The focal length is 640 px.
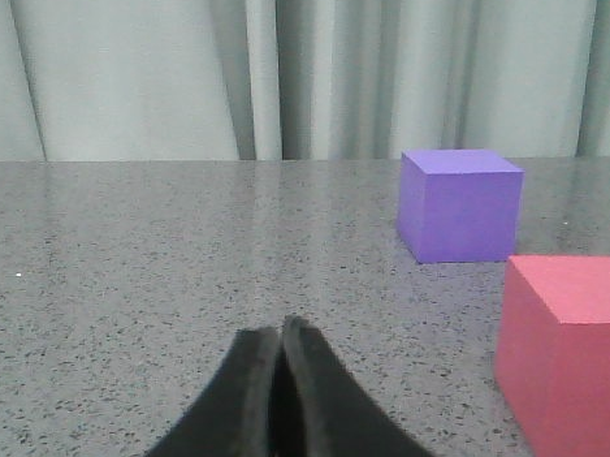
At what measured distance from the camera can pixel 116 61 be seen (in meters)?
0.613

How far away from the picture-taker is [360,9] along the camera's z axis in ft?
2.142

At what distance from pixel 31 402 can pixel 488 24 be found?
56.7cm

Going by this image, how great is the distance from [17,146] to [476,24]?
481mm

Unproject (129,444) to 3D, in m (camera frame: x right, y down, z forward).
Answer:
(-0.067, 0.083, 0.244)

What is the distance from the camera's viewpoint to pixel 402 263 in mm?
409

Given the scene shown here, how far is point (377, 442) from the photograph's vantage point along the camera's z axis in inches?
3.08

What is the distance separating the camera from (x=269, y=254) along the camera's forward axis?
1.387ft

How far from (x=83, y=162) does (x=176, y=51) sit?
5.76 inches

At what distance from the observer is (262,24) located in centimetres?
61.5

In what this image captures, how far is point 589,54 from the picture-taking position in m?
0.655

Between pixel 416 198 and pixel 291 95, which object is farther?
pixel 291 95

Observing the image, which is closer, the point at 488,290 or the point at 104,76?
the point at 488,290

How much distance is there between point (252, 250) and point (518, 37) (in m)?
0.390

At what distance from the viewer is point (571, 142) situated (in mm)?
674

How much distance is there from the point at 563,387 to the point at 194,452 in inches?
7.39

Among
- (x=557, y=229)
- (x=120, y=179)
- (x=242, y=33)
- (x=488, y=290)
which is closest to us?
(x=488, y=290)

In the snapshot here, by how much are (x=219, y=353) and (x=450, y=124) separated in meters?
0.466

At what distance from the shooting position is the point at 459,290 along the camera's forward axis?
37.4 centimetres

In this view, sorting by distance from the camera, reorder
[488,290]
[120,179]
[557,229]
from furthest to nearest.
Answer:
[120,179]
[557,229]
[488,290]

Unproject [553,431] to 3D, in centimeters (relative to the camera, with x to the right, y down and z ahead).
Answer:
(8.9, 7.3, 23.5)

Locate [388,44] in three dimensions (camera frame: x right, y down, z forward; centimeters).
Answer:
(8.6, -19.0, 66.6)

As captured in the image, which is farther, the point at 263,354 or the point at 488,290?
the point at 488,290
